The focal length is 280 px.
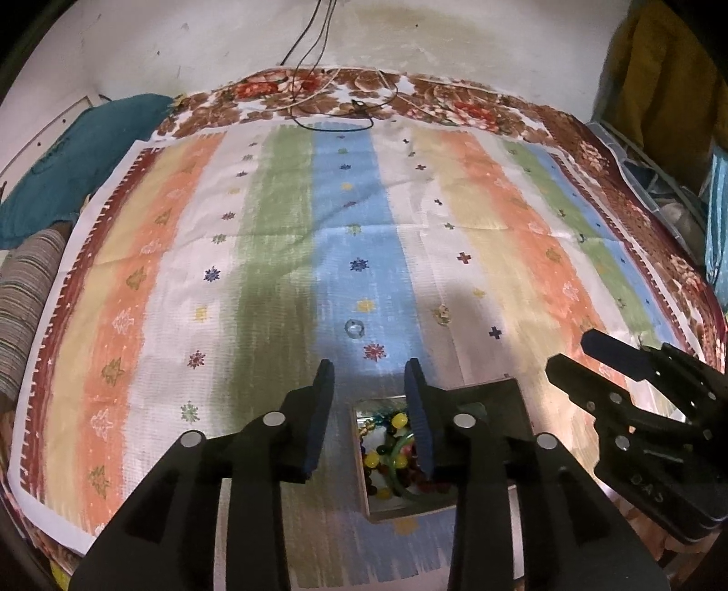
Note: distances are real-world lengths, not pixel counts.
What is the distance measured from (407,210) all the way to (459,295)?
0.520 feet

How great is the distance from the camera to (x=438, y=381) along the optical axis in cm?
27.3

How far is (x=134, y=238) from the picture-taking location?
333mm

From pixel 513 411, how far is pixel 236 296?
1.020 feet

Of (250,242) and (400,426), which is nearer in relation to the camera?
(400,426)

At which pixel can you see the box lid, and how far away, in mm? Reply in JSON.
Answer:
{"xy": [482, 400], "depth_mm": 240}

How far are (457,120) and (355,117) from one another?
1.005ft

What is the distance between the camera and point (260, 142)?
0.50 meters

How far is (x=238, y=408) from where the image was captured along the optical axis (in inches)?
8.95

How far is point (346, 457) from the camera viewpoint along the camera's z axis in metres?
0.22

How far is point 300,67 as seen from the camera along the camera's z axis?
0.66 m

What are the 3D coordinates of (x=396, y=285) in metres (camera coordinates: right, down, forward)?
(0.033, -0.018, 0.332)

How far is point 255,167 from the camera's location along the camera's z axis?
44.6 cm

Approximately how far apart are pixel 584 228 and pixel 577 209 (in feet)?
0.27

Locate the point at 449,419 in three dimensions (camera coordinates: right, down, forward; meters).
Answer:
(0.026, 0.038, 0.081)

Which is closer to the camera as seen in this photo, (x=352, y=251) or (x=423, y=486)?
(x=423, y=486)

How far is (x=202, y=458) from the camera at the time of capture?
2.33 inches
